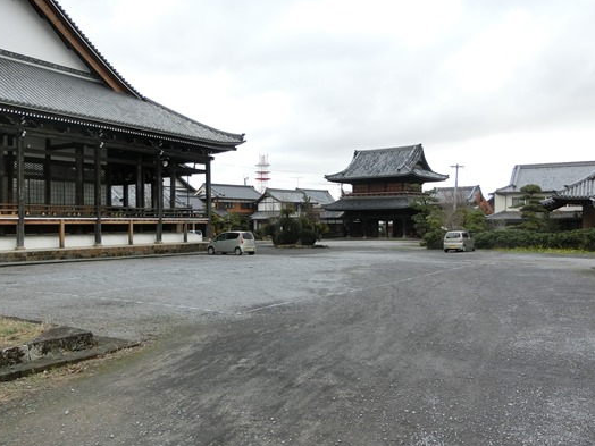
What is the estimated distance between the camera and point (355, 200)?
5411cm

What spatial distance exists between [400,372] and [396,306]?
4064 mm

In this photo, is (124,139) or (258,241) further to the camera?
(258,241)

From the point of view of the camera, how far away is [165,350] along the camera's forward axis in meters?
5.73

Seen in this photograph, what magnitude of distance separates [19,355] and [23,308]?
3.95 m

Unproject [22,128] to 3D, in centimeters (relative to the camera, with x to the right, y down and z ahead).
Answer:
(-1071, -366, 1887)

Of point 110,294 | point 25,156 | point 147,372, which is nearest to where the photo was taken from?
point 147,372

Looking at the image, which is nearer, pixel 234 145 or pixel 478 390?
pixel 478 390

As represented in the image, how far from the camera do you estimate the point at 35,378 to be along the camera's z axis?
4679 millimetres

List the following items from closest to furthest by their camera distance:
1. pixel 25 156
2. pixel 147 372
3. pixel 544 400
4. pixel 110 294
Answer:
1. pixel 544 400
2. pixel 147 372
3. pixel 110 294
4. pixel 25 156

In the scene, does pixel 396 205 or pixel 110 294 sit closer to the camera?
pixel 110 294

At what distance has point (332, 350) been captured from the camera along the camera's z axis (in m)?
5.59

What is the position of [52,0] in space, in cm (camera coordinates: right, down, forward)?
(-1154, -1049, 2299)

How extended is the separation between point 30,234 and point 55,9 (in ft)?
36.0

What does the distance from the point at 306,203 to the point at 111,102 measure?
22.2 metres

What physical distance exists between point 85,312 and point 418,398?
614 cm

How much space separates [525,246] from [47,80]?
2825cm

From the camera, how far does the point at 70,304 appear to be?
8.85 m

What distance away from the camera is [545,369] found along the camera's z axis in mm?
4801

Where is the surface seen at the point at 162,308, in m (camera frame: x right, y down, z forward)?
(-2.42, 1.53, 8.63)

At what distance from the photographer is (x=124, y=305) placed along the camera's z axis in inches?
348

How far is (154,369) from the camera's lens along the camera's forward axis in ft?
16.3

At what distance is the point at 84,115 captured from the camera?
19.8 metres
